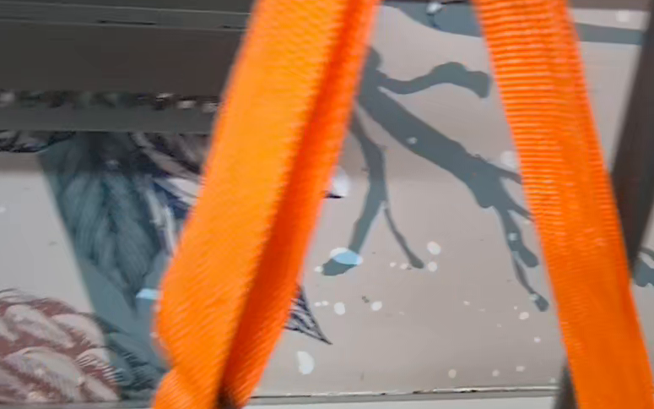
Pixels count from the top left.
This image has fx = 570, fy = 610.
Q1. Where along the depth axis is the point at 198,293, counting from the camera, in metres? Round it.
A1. 0.16 metres

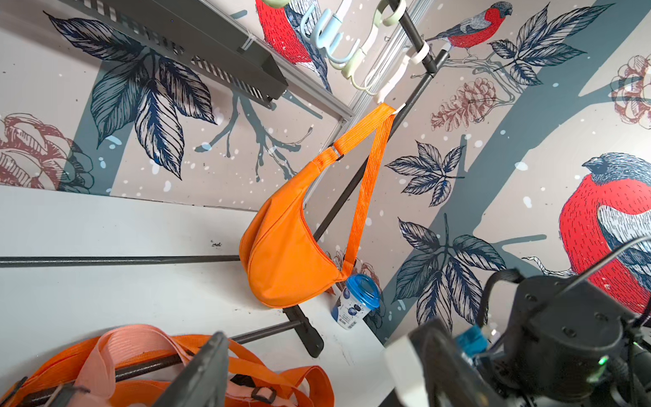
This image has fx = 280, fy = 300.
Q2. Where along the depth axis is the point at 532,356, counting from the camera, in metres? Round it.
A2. 0.20 metres

